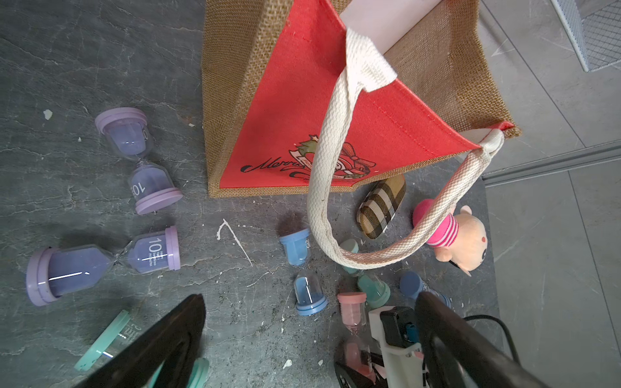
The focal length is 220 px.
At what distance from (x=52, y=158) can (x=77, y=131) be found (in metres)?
0.033

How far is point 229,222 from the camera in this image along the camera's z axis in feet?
0.944

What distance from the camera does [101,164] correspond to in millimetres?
235

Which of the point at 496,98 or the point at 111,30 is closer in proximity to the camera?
the point at 496,98

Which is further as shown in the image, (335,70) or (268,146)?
(268,146)

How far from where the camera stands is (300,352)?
0.975ft

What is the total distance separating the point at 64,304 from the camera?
20.0 centimetres

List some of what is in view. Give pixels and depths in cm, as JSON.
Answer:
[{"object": "bag", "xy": [302, 111], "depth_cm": 17.9}]

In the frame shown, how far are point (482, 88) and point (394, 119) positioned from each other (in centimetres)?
11.5

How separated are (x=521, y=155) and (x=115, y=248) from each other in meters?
0.931

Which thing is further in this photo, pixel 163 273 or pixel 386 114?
pixel 163 273

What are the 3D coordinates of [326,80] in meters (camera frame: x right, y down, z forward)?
(0.011, -0.067, 0.147)

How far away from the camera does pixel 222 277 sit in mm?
269

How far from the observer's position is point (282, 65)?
136mm

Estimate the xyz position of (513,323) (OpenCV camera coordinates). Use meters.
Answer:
(0.561, 0.357, 0.598)

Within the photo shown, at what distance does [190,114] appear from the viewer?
0.963 ft

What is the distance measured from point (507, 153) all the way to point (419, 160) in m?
0.658

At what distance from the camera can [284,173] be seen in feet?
0.983
